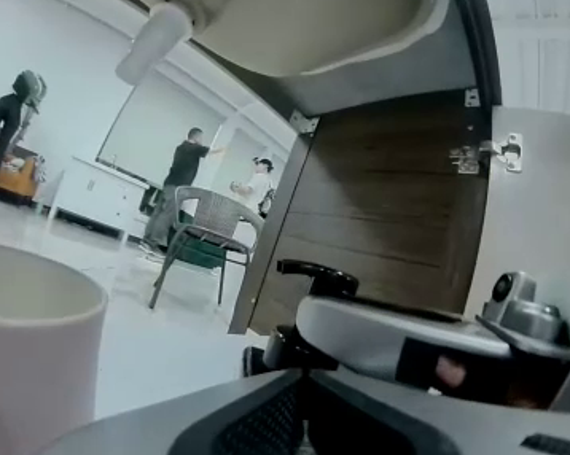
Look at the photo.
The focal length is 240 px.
(1) how far is it the spot at 322,110 to the spot at 499,304
In centimeters, please.
Solution: 58.1 cm
(2) how far away is the spot at 249,234 from the spot at 193,153
In centimeters, please.
Solution: 186.4 cm
(3) From the spot at 301,202, how far is the spot at 400,83 (centimeters)?
Solution: 31.4 cm
